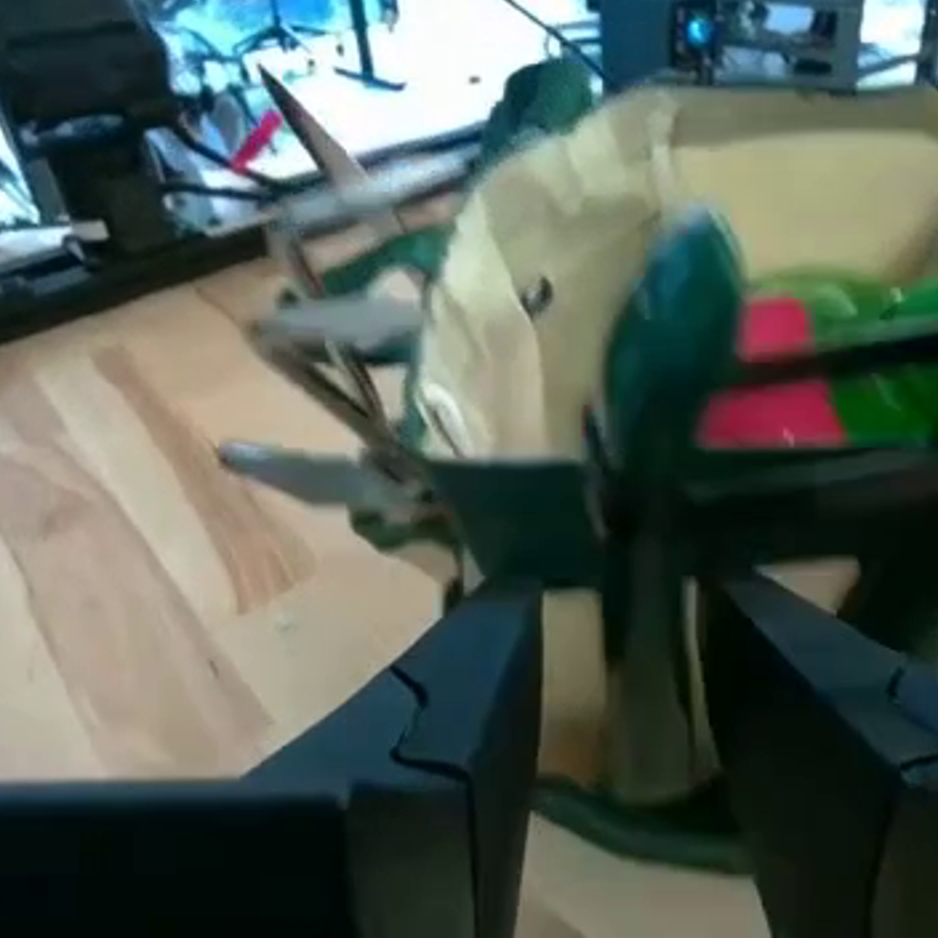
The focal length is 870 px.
range to the handle strap at 646,555 from gripper tips - 1.1 inches.
